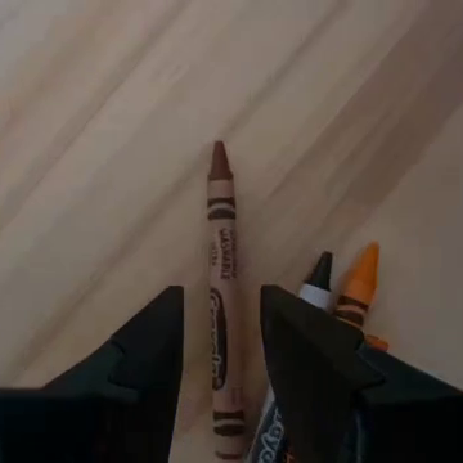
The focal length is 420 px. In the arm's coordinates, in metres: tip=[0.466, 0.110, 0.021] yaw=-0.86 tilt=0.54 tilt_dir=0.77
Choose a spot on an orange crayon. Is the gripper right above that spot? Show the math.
Orange crayon: at (359, 273)
Spot straight below the gripper: (228, 308)
Error right in the image ≈ 0.038 m
Error up in the image ≈ 0.010 m
Image right, in the arm's axes = (cos(yaw), sin(yaw)) = (cos(-0.86), sin(-0.86)) = (0.652, -0.758)
Image up, in the arm's axes = (-sin(yaw), cos(yaw)) = (0.758, 0.652)
Move = error right * image right + error up * image up = 0.038 * (0.652, -0.758) + 0.010 * (0.758, 0.652) = (0.032, -0.022) m
New position = tip + move = (0.466, 0.110) + (0.032, -0.022) = (0.498, 0.088) m
Length of the move = sqrt(0.032^2 + (-0.022)^2) = 0.039 m
Lined up (within 0.02 m)? 0.039 >= 0.02, so no
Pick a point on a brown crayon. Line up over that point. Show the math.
Brown crayon: at (221, 245)
Spot straight below the gripper: (228, 308)
Error right in the image ≈ -0.001 m
Error up in the image ≈ 0.018 m
Image right, in the arm's axes = (cos(yaw), sin(yaw)) = (cos(-0.86), sin(-0.86)) = (0.652, -0.758)
Image up, in the arm's axes = (-sin(yaw), cos(yaw)) = (0.758, 0.652)
Move = error right * image right + error up * image up = -0.001 * (0.652, -0.758) + 0.018 * (0.758, 0.652) = (0.013, 0.012) m
New position = tip + move = (0.466, 0.110) + (0.013, 0.012) = (0.479, 0.122) m
Length of the move = sqrt(0.013^2 + 0.012^2) = 0.018 m
Lined up before the move (within 0.02 m)? 0.018 < 0.02, so yes
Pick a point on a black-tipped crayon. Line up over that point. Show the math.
Black-tipped crayon: at (317, 275)
Spot straight below the gripper: (228, 308)
Error right in the image ≈ 0.026 m
Error up in the image ≈ 0.009 m
Image right, in the arm's axes = (cos(yaw), sin(yaw)) = (cos(-0.86), sin(-0.86)) = (0.652, -0.758)
Image up, in the arm's axes = (-sin(yaw), cos(yaw)) = (0.758, 0.652)
Move = error right * image right + error up * image up = 0.026 * (0.652, -0.758) + 0.009 * (0.758, 0.652) = (0.024, -0.014) m
New position = tip + move = (0.466, 0.110) + (0.024, -0.014) = (0.490, 0.096) m
Length of the move = sqrt(0.024^2 + (-0.014)^2) = 0.028 m
Lined up before the move (within 0.02 m)? 0.028 >= 0.02, so no
